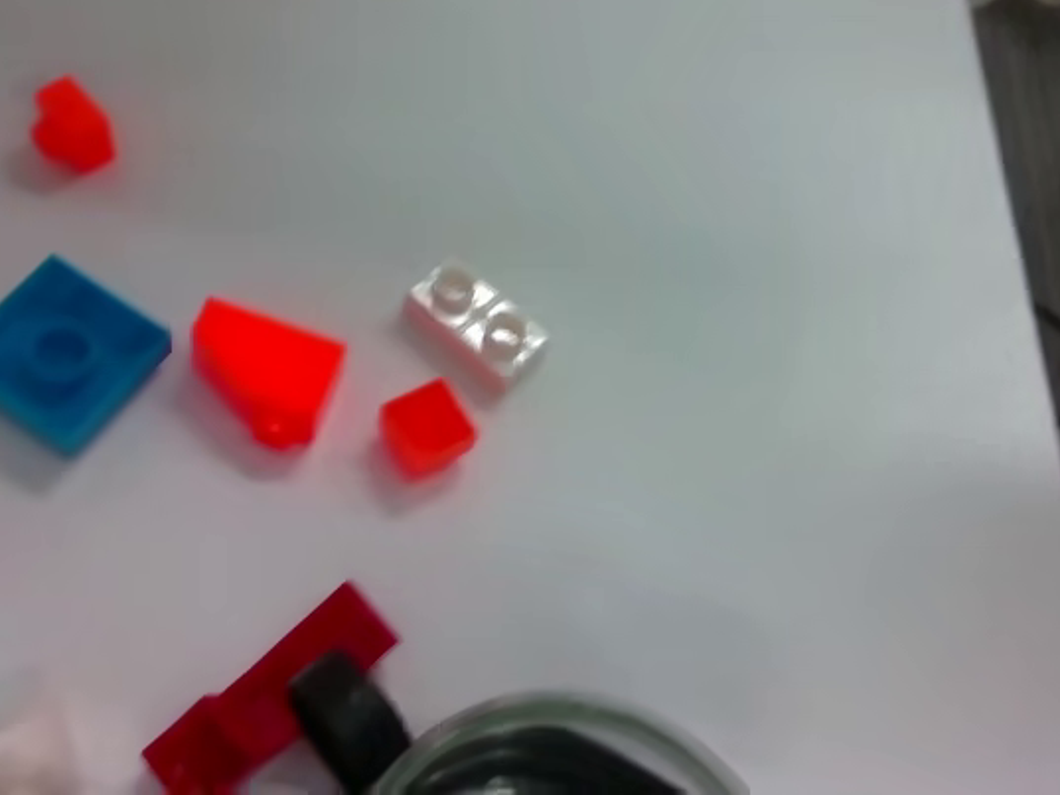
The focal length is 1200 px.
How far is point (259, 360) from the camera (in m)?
0.251
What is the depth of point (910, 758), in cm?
24.9
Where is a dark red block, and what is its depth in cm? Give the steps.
Position in the image: (271, 699)
Edges: (247, 673), (300, 737)
Span in the image = √((300 - 247)² + (737 - 673)²) = 83 px
Actual span ≈ 1.5 cm
Distance from the camera = focal length · actual span / span in the image = 1200 · 1.5 / 83 = 21.7 cm
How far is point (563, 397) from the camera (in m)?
0.275
